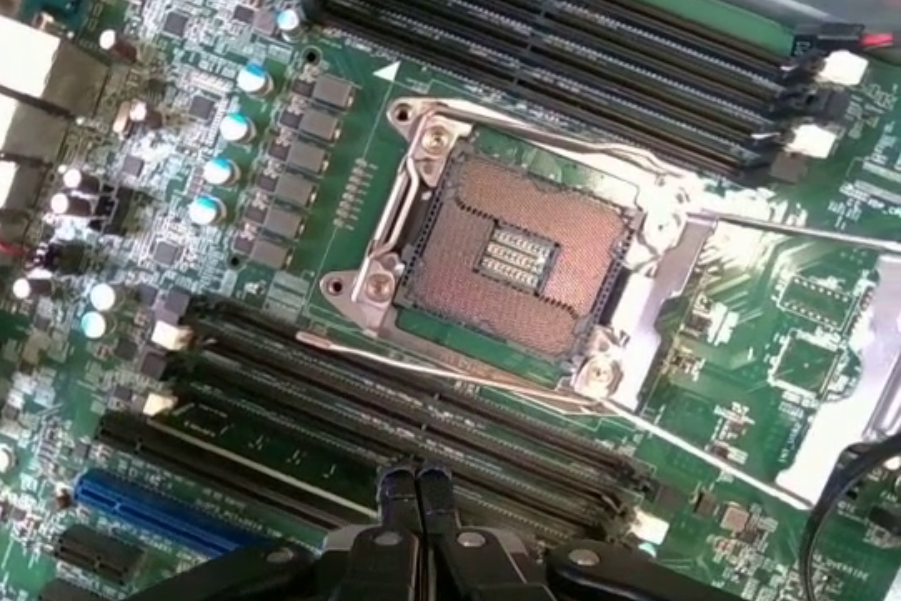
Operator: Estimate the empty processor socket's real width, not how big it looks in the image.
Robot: 2.3 inches
